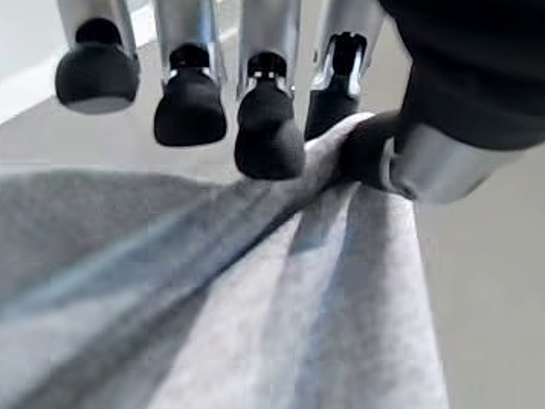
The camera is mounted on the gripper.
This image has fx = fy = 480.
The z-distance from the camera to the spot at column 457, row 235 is 564 mm.
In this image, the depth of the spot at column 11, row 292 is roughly 96 mm.
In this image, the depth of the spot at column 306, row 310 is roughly 96 mm.
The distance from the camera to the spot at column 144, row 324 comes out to 94 mm.
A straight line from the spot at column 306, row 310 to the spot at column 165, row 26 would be 82 mm long.
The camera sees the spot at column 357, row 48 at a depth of 127 mm.
